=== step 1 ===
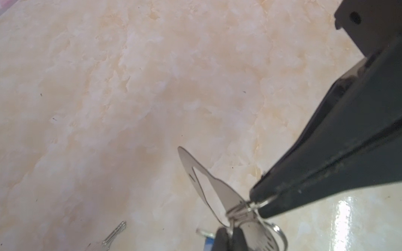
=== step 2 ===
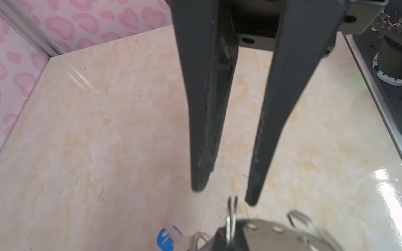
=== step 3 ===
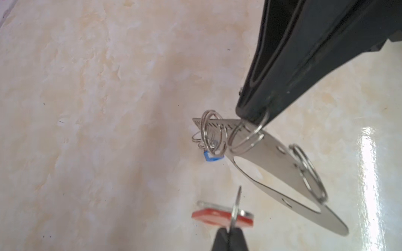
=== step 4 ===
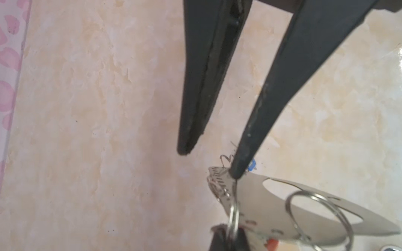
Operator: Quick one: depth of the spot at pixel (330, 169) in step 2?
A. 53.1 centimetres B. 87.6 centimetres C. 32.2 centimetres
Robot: C
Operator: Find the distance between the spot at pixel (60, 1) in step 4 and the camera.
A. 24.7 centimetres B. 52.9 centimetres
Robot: B
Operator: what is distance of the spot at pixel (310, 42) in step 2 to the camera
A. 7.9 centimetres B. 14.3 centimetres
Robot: A
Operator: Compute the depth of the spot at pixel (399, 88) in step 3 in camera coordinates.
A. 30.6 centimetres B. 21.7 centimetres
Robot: A
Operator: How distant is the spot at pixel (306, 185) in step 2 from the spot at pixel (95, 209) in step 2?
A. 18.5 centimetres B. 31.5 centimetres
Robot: B
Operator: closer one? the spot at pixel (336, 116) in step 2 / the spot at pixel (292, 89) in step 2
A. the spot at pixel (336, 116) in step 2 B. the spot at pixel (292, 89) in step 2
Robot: B
